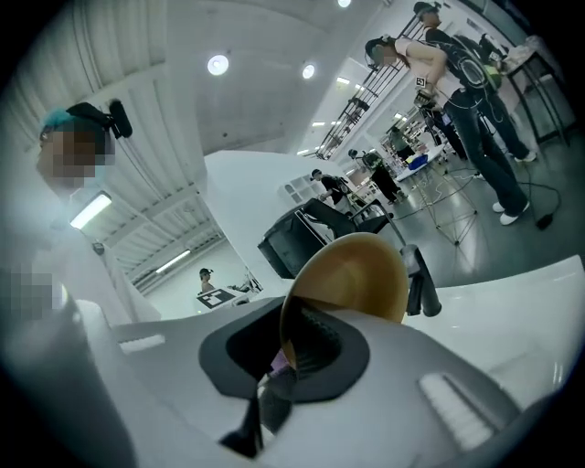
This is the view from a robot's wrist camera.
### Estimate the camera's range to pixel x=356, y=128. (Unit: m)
4.21

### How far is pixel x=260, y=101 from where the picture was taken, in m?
4.06

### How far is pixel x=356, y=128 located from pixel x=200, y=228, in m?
6.31

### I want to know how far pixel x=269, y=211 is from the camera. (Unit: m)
2.77

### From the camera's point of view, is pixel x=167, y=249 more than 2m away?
Yes.

